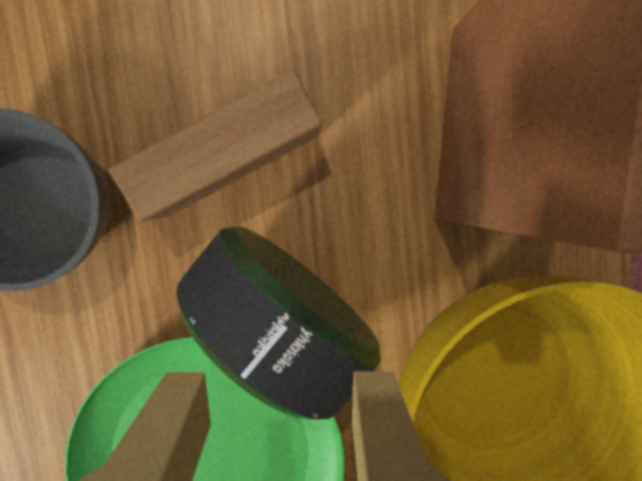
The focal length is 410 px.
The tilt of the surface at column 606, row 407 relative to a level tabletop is 57 deg.
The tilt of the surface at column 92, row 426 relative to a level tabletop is 28 deg.
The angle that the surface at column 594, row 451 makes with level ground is 62 deg.
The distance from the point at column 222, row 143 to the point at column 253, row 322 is 77 mm.
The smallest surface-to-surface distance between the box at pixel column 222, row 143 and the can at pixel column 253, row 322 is 19 mm.
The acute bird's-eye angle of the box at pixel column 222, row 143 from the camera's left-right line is 28 deg.
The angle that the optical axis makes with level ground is 83 deg.
